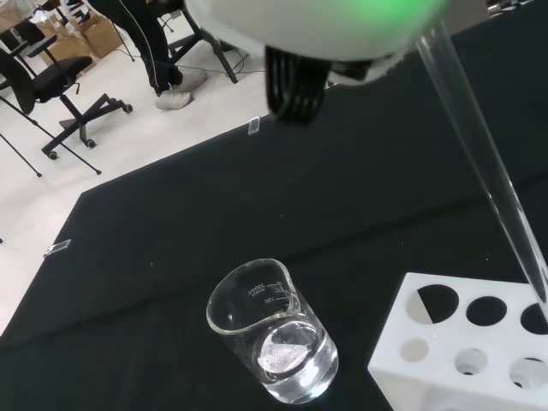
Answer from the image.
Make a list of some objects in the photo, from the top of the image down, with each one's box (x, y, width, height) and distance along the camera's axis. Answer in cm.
- cardboard box: [70, 10, 52, 48]; 526.6 cm
- black office chair: [3, 21, 130, 139]; 337.5 cm
- cardboard box: [40, 36, 55, 37]; 516.6 cm
- glass beaker: [206, 259, 132, 145]; 42.2 cm
- white test tube rack: [368, 273, 180, 138]; 27.6 cm

